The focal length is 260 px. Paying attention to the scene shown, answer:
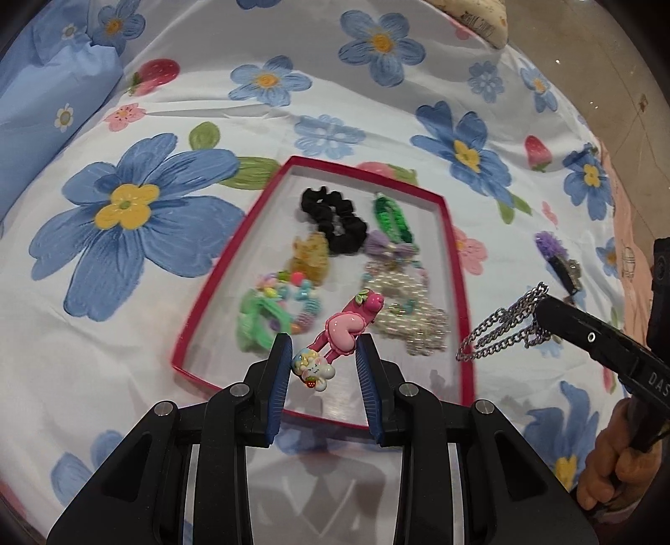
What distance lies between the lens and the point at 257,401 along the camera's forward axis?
0.075 m

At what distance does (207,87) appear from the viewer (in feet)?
1.099

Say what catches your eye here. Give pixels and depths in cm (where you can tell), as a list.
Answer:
- pink hair clip (344,330): 12.1 cm
- black scrunchie (335,220): 26.8 cm
- green clip (394,218): 29.1 cm
- red tray (454,260): 24.5 cm
- flowered bed sheet (293,42)

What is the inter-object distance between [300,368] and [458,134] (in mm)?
592

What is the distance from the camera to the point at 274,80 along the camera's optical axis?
356mm

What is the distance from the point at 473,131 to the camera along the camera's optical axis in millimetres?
456

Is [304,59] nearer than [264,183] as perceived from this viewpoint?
No

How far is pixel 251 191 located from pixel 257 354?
183mm

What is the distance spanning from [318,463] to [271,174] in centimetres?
30.5

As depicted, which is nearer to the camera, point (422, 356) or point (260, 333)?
point (260, 333)

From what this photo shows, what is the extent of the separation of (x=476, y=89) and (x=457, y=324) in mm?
552

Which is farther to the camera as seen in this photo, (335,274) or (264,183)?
(264,183)

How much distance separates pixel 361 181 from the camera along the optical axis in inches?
12.70

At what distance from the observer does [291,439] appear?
0.466 feet

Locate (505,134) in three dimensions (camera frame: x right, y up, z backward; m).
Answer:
(0.458, 0.354, -0.455)

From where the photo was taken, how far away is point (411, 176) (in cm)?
34.6

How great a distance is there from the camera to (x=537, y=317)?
0.351 ft

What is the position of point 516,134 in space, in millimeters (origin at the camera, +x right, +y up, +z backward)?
(497, 364, -451)
